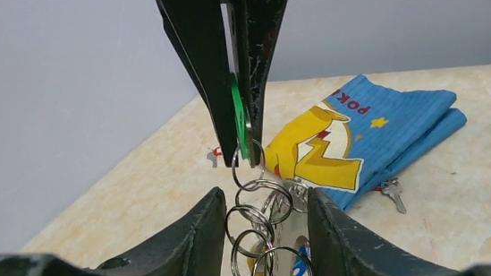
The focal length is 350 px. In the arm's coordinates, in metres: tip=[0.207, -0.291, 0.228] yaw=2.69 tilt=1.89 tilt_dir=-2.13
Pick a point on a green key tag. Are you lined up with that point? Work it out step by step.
Green key tag: pixel (241, 116)
Spot straight below the gripper: (267, 197)
Offset right in the picture: about 0.003 m
Offset up in the picture: about 0.005 m
Picture right, in the arm's axes = (cos(yaw), sin(yaw)) = (cos(2.69), sin(2.69)) = (-0.900, 0.436)
Picture up, in the arm's axes = (-sin(yaw), cos(yaw)) = (-0.436, -0.900)
Move = offset right * picture right + offset up * picture up = 0.003 * (-0.900, 0.436) + 0.005 * (-0.436, -0.900) = (-0.005, -0.003) m
Target = tip + move = (0.207, -0.291) + (-0.005, -0.003) = (0.202, -0.294) m
Distance to move = sqrt((-0.005)^2 + (-0.003)^2) = 0.006 m
Lined up (within 0.02 m)? 0.006 < 0.02, so yes
